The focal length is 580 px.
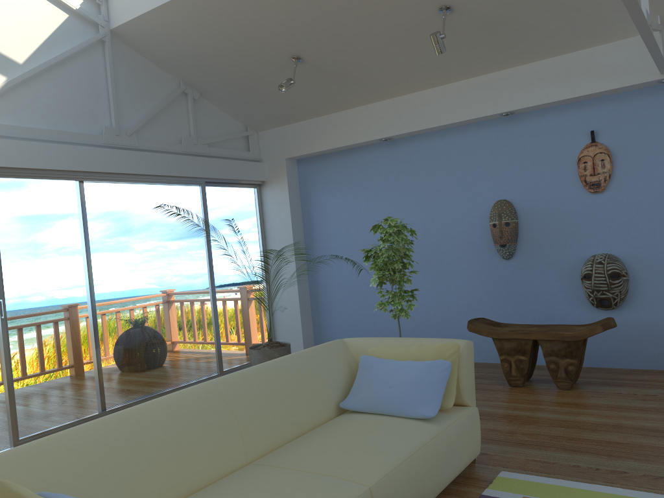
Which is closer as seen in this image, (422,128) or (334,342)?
(334,342)

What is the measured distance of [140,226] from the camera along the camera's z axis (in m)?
5.10

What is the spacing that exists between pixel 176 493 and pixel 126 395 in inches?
117

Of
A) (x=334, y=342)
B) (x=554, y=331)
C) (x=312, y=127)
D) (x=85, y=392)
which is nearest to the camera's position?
(x=334, y=342)

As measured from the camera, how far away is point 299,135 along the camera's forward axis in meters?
6.12

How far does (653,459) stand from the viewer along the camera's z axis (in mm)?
2878

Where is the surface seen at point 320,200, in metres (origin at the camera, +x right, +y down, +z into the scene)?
(-0.13, -0.53, 6.26)

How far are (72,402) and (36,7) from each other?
10.1 feet

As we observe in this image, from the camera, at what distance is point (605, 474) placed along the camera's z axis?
9.06 ft

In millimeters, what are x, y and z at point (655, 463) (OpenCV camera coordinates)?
(1595, 1056, 2832)

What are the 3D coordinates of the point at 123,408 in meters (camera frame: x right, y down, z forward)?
(-1.74, 1.33, 4.80)

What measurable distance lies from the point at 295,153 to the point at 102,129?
2.02m

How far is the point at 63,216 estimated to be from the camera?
14.8 feet

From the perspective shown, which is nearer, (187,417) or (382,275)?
(187,417)

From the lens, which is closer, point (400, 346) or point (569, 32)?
point (400, 346)

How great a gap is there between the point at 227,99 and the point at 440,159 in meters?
2.23

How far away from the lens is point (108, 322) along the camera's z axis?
15.6 feet

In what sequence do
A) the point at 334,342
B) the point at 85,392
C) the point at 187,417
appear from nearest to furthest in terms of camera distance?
the point at 187,417
the point at 334,342
the point at 85,392

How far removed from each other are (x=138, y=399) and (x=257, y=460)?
9.28 ft

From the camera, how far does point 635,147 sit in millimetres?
4504

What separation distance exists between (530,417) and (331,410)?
1.46 m

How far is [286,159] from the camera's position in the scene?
6.26 metres

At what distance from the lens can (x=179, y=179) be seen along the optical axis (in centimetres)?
546
